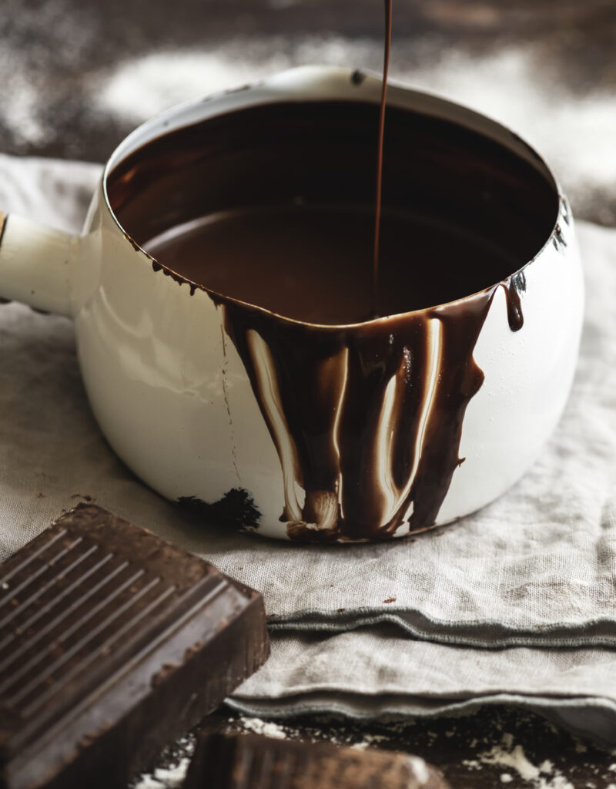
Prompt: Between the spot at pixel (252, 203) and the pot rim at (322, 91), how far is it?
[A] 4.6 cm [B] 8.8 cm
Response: A

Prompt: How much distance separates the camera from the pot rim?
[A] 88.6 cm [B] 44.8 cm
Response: B

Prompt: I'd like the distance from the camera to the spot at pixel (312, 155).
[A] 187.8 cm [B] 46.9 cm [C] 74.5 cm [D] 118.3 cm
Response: B

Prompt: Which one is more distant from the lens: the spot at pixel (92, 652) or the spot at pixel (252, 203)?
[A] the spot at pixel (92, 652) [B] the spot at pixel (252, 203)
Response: B

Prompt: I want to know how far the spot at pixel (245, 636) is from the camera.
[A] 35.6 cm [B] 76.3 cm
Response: A

